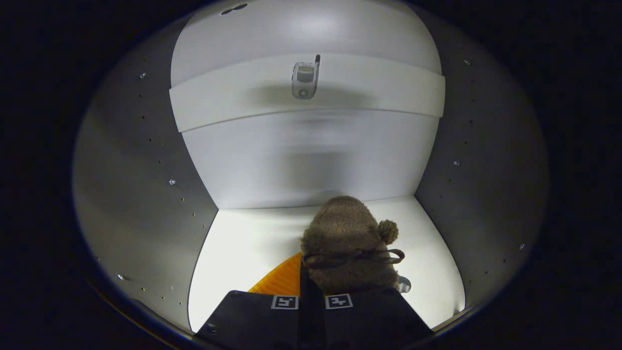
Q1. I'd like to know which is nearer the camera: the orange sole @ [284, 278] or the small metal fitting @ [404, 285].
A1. the orange sole

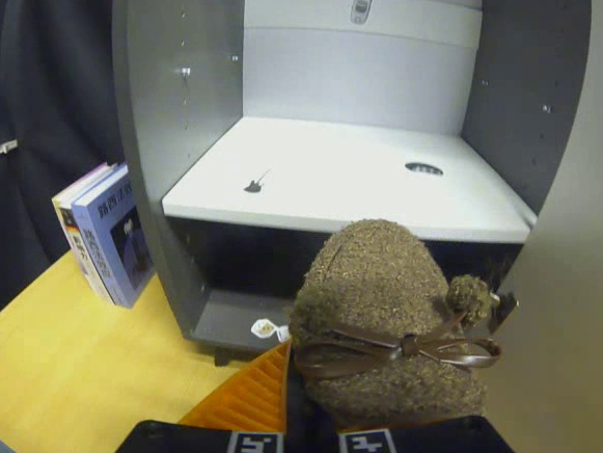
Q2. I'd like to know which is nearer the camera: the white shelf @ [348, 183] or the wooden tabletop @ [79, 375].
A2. the white shelf

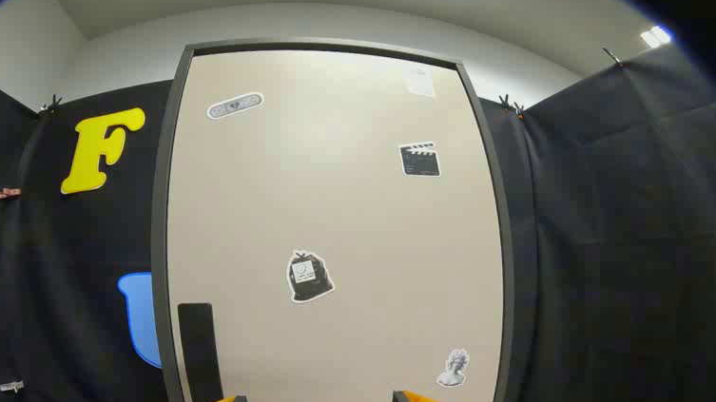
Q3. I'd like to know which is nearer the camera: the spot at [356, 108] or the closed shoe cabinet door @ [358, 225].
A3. the closed shoe cabinet door @ [358, 225]

